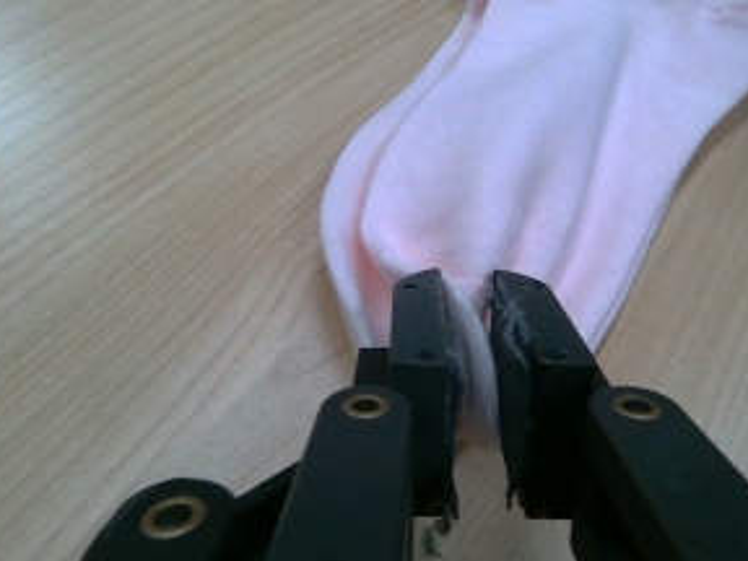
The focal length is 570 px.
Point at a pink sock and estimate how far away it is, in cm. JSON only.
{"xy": [507, 172], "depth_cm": 11.3}
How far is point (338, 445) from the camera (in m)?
0.064
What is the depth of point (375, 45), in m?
0.167
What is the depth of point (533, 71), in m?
0.149
